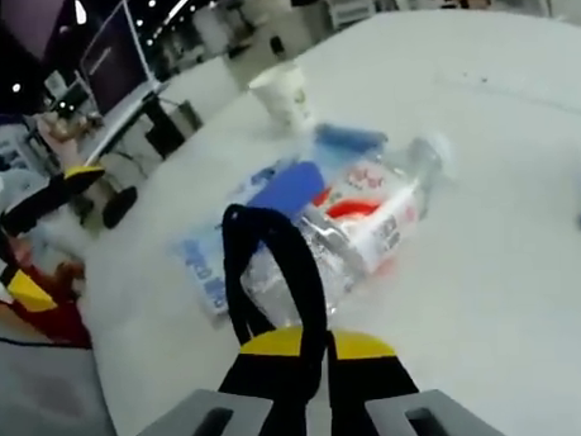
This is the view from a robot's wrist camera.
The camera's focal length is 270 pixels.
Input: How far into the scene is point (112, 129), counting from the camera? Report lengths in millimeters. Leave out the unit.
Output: 425
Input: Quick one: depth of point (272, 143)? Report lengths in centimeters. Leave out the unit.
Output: 34.7
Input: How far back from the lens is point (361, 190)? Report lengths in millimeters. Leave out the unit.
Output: 150
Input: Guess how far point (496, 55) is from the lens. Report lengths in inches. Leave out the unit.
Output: 10.9
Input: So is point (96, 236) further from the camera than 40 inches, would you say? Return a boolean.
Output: False
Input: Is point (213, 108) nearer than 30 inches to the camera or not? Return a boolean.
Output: False
